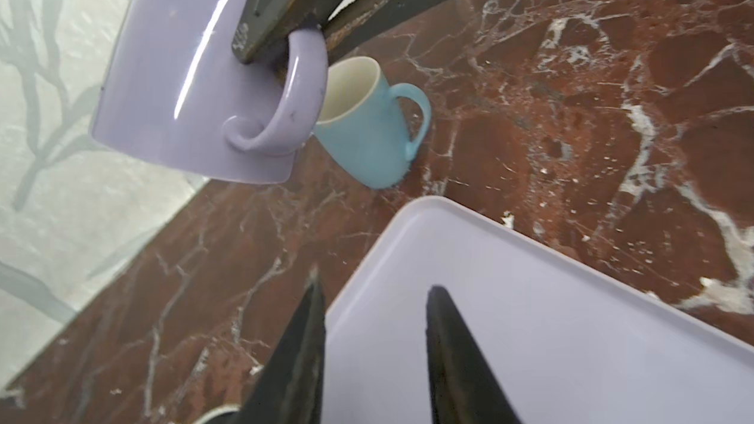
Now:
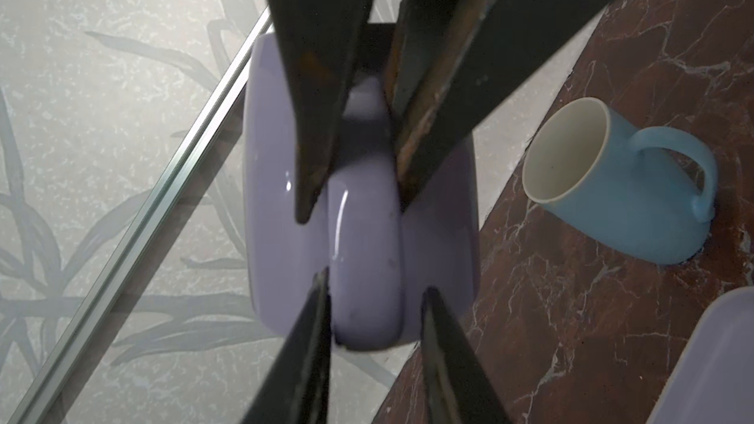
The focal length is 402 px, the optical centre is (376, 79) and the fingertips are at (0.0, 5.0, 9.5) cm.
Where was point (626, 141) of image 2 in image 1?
[386, 88]
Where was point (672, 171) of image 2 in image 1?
[402, 121]
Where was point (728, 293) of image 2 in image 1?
[414, 200]
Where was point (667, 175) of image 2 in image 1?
[399, 123]
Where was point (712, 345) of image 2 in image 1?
[399, 230]
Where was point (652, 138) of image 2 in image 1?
[402, 90]
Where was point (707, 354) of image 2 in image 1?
[392, 239]
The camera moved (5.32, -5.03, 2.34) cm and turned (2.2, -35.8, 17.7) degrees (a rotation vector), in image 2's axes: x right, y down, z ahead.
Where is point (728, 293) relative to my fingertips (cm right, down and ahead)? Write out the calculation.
In image 1: (414, 200)
Lens distortion: small
Corrected for the turn = (414, 200) rotated by (-2.2, 35.8, -17.7) degrees = (787, 192)
Shift in y = 192 - 293 = -101 px
Pixels from centre = 192 - 79 = 113 px
Depth = (focal length × move down - pixels from centre × move ahead) / shift = (402 × (-5.03) - 113 × 2.34) / (-101) = (-2022.06 - 264.42) / (-101) = -2286.48 / (-101) = 22.6 cm
Right of the camera ≈ 19.9 cm
Down from the camera ≈ 11.3 cm
From the fingertips = (right, down, depth) - fingertips = (19.9, 11.3, 22.6) - (0.0, 5.0, 9.5) = (19.9, 6.3, 13.1) cm
Is that point where the fingertips would close? no
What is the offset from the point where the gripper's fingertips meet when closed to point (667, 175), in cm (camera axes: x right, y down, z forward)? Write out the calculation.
In image 1: (399, 123)
Lens distortion: small
Corrected for the turn = (399, 123) rotated by (-2.2, 35.8, -17.7) degrees = (720, 95)
Shift in y = 95 - 175 = -80 px
Pixels from centre = 95 - 79 = 16 px
Depth = (focal length × move down - pixels from centre × move ahead) / shift = (402 × (-5.03) - 16 × 2.34) / (-80) = (-2022.06 - 37.44) / (-80) = -2059.5 / (-80) = 25.7 cm
Right of the camera ≈ 18.6 cm
Down from the camera ≈ 5.8 cm
From the fingertips = (right, down, depth) - fingertips = (18.6, 5.8, 25.7) - (0.0, 5.0, 9.5) = (18.6, 0.8, 16.2) cm
Is that point where the fingertips would close? no
